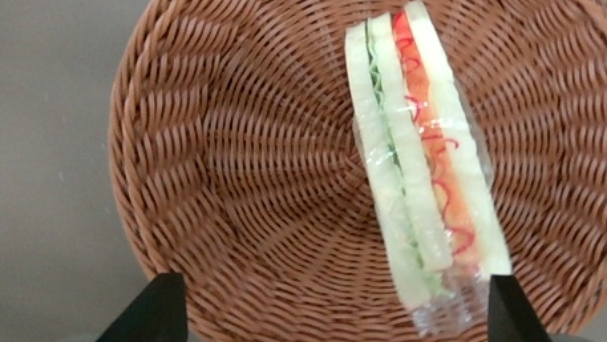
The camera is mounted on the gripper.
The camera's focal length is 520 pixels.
Expressed in the hand's own frame, the displacement to the reddish-brown wicker basket at (215, 99) is 0.086 meters left, 0.038 meters up and 0.156 meters forward.
On the wrist cam picture, the wrapped sandwich at (420, 149) is away from where the fingers aim, vertically, by 0.027 meters up.
To center on the wrapped sandwich at (420, 149), the arm must translate right.
Measured along the approach axis, the fingertips are short of the wrapped sandwich at (420, 149) by 0.071 meters.
